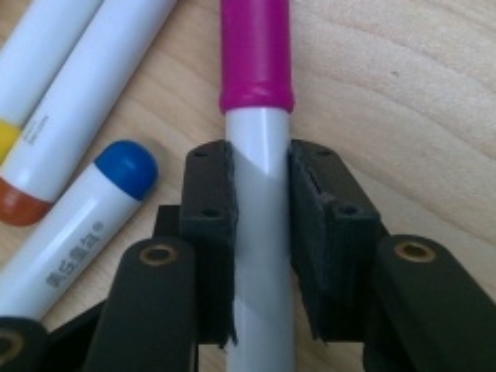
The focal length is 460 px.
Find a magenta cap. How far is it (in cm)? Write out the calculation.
Pixel: (254, 20)
Edges: (220, 13), (288, 13)
Apparent size = 288 - 220 = 68 px
Actual size ~ 1.3 cm
Depth = focal length * actual size / apparent size = 460 * 1.3 / 68 = 8.8 cm
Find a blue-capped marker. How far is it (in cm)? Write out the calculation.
Pixel: (123, 170)
Edges: (8, 263), (54, 303)
Apparent size = sqrt((54 - 8)**2 + (303 - 263)**2) = 61 px
Actual size ~ 1.4 cm
Depth = focal length * actual size / apparent size = 460 * 1.4 / 61 = 10.6 cm
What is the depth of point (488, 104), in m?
0.108
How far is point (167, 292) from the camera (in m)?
0.063
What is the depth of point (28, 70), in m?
0.110
